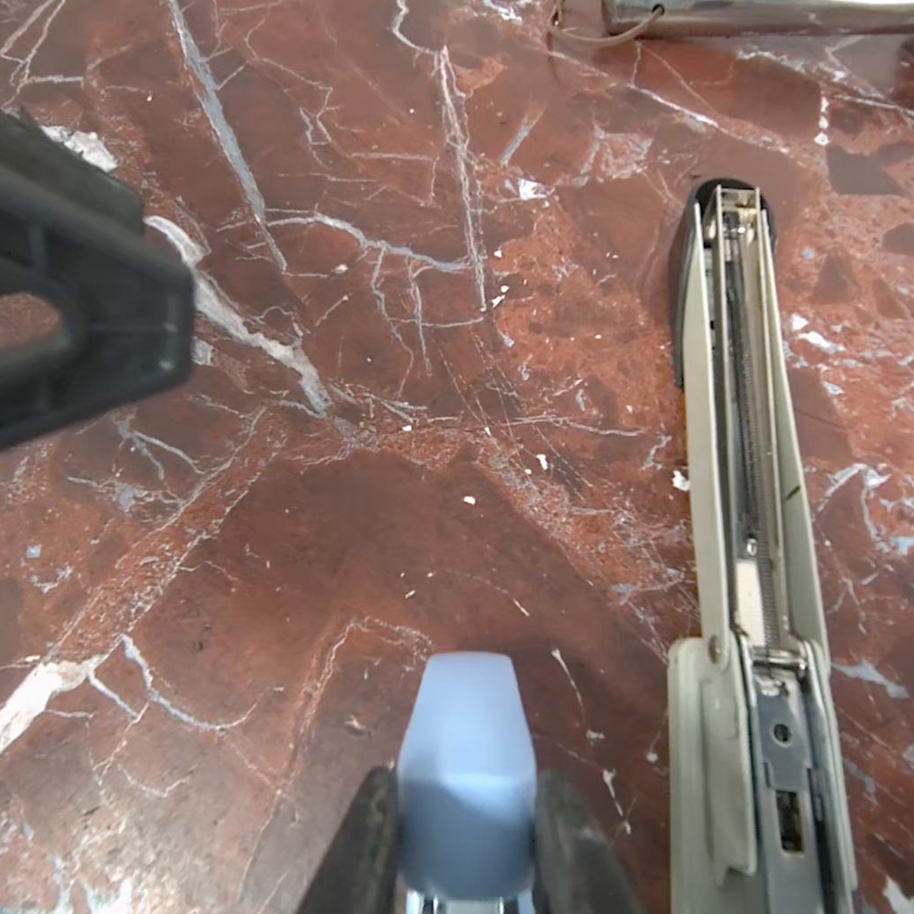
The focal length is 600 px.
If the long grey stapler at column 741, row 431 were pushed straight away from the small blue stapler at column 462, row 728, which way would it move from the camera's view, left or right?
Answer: Right
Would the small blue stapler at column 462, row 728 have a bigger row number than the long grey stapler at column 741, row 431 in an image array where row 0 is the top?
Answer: Yes
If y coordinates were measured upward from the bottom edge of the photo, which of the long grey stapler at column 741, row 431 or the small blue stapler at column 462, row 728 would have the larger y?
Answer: The long grey stapler
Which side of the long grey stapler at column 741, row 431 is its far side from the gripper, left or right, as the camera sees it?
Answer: Right
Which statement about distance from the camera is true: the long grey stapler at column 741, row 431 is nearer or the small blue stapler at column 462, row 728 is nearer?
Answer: The small blue stapler is nearer
